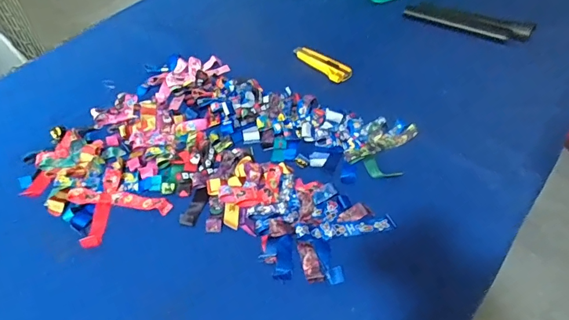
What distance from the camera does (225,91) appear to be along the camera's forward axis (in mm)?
764

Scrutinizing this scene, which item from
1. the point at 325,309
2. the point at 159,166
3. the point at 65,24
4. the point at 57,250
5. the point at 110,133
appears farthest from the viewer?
the point at 65,24

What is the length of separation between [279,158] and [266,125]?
0.074 meters

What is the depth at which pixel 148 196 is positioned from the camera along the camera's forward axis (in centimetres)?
62.0

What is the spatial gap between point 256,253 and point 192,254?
0.086m

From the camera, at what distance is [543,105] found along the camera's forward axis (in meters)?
0.645

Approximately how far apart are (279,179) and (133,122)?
0.306m

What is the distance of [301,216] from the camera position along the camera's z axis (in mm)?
545

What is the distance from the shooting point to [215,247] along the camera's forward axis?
0.537 metres

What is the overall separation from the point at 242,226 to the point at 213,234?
0.040m

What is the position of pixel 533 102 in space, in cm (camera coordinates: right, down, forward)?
(40.2, -9.3, 66.9)

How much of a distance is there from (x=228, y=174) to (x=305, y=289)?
8.74 inches

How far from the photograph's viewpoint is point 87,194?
61.0cm

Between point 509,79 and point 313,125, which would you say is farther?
point 509,79

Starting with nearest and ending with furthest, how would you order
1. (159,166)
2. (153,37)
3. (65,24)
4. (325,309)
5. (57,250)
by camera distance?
(325,309) → (57,250) → (159,166) → (153,37) → (65,24)

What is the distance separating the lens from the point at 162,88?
0.794 m

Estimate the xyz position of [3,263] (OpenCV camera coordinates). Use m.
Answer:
(-0.387, 0.142, 0.570)

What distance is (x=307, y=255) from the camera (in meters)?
0.512

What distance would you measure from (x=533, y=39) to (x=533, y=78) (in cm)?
9.6

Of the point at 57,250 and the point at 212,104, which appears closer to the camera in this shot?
the point at 57,250

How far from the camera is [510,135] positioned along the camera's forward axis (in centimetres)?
60.4

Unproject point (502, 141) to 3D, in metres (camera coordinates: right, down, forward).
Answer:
(0.316, -0.026, 0.599)

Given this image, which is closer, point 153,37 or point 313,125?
point 313,125
